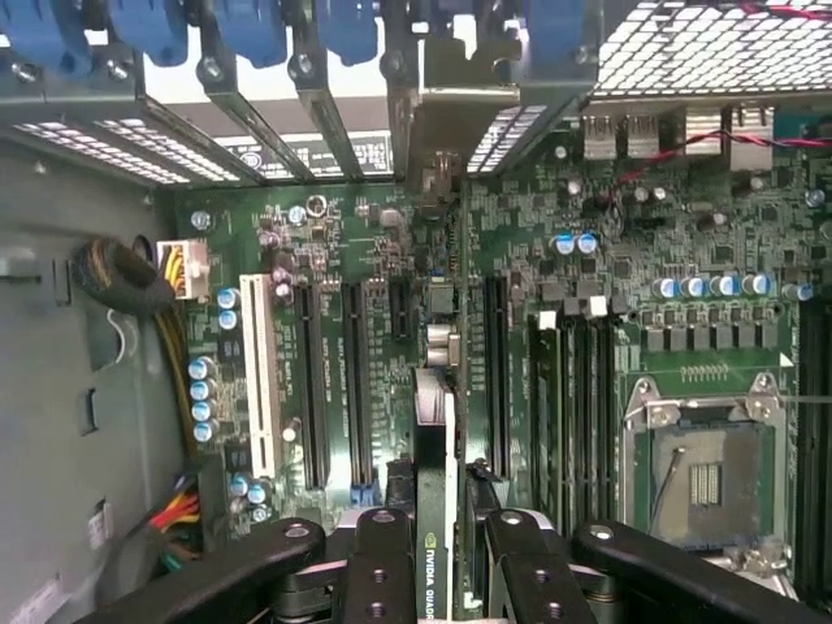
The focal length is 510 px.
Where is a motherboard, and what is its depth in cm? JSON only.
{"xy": [588, 315], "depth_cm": 21.2}
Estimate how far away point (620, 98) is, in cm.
18.5
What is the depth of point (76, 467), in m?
0.160
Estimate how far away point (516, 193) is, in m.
0.223
